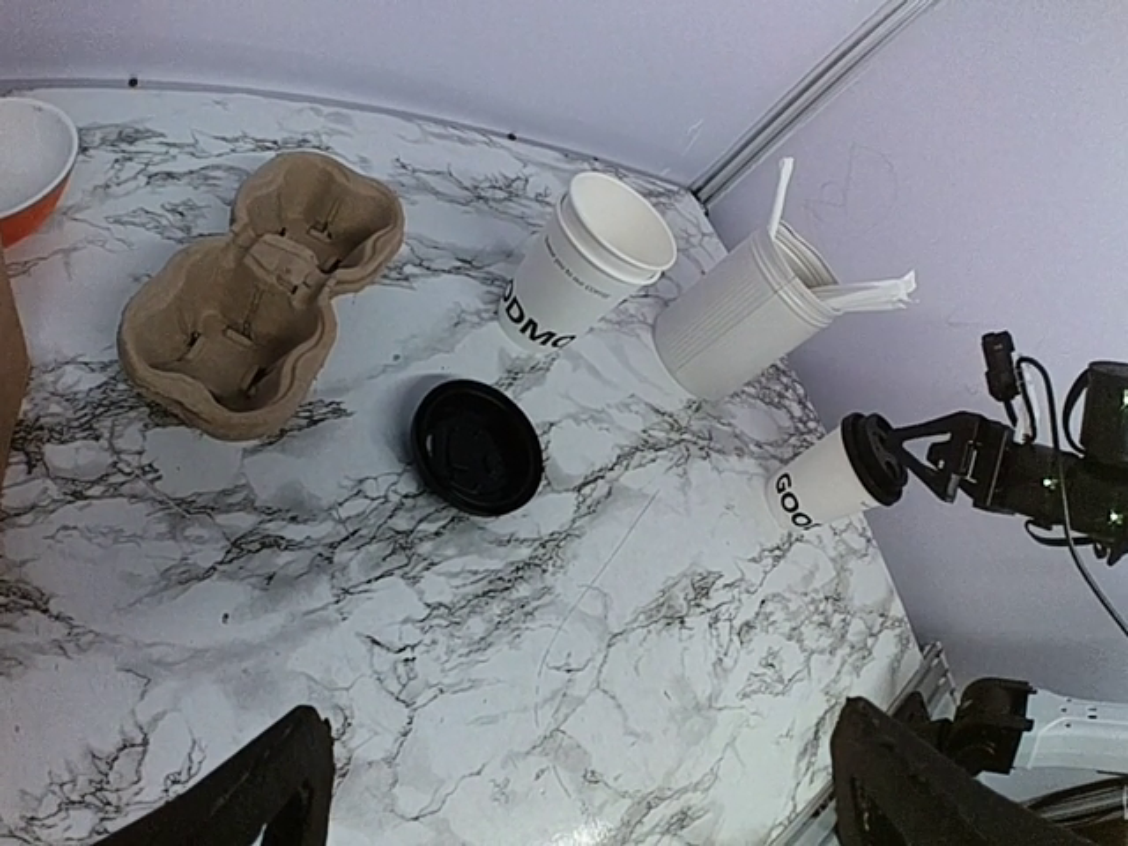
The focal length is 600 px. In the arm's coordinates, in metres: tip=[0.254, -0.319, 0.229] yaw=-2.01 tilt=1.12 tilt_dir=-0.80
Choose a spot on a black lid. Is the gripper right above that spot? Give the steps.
Black lid: pixel (476, 448)
Spot straight below the gripper: (323, 747)
Error right in the image ≈ 0.071 m
Error up in the image ≈ 0.195 m
Image right, in the arm's axes = (cos(yaw), sin(yaw)) = (cos(-2.01), sin(-2.01)) = (-0.425, -0.905)
Image up, in the arm's axes = (-sin(yaw), cos(yaw)) = (0.905, -0.425)
Move = error right × image right + error up × image up = 0.071 × (-0.425, -0.905) + 0.195 × (0.905, -0.425) = (0.146, -0.147) m
Target = tip + move = (0.254, -0.319) + (0.146, -0.147) = (0.400, -0.466) m
Length of the move = √(0.146² + (-0.147)²) = 0.207 m
Lined up (within 0.02 m)? 0.207 ≥ 0.02, so no
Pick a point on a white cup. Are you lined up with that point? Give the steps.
White cup: pixel (605, 245)
Spot straight below the gripper: (323, 747)
Error right in the image ≈ 0.088 m
Error up in the image ≈ 0.283 m
Image right, in the arm's axes = (cos(yaw), sin(yaw)) = (cos(-2.01), sin(-2.01)) = (-0.425, -0.905)
Image up, in the arm's axes = (-sin(yaw), cos(yaw)) = (0.905, -0.425)
Move = error right × image right + error up × image up = 0.088 × (-0.425, -0.905) + 0.283 × (0.905, -0.425) = (0.219, -0.200) m
Target = tip + move = (0.254, -0.319) + (0.219, -0.200) = (0.473, -0.519) m
Length of the move = √(0.219² + (-0.200)²) = 0.297 m
Lined up (within 0.02 m)? 0.297 ≥ 0.02, so no
